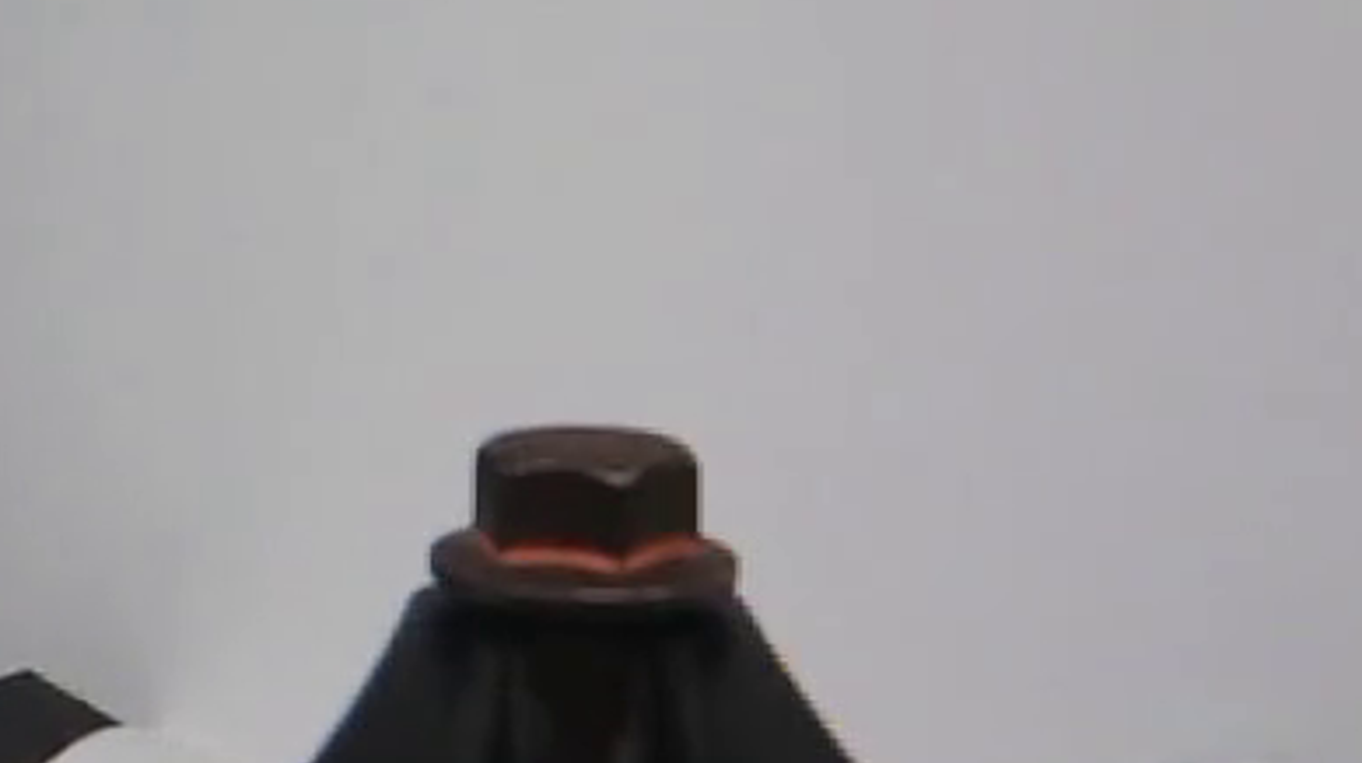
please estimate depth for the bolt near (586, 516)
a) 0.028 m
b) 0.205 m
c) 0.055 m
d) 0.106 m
d

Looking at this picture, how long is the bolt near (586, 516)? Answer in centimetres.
1.4 cm.

